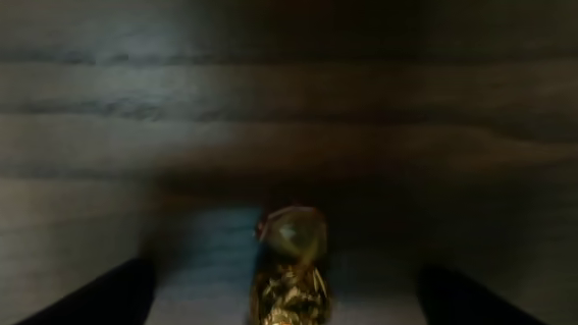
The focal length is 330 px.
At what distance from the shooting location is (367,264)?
97 millimetres

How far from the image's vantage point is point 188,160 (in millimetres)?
85

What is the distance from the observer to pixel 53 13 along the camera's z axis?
73 mm

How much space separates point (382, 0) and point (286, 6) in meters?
0.021

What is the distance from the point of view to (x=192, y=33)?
0.245 feet

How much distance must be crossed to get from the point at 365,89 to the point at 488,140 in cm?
3.5

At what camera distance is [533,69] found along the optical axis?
79mm

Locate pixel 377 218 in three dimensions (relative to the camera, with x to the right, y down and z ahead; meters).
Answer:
(0.024, 0.015, 0.092)

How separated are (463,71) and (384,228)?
45 millimetres

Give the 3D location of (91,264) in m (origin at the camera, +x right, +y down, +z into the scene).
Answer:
(-0.057, 0.029, 0.095)

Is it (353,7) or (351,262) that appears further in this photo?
(351,262)

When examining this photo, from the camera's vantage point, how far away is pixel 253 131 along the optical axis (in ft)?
0.272

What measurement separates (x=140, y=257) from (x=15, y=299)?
0.042 meters

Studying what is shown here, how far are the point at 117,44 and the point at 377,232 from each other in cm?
8.1

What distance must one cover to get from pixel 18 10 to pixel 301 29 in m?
0.062

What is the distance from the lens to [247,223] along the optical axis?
9.2 centimetres

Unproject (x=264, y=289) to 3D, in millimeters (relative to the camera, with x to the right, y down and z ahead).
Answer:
(-6, 34, 89)

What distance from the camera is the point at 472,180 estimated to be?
8.9 centimetres

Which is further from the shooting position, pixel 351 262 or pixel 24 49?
pixel 351 262

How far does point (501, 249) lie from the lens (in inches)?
3.81
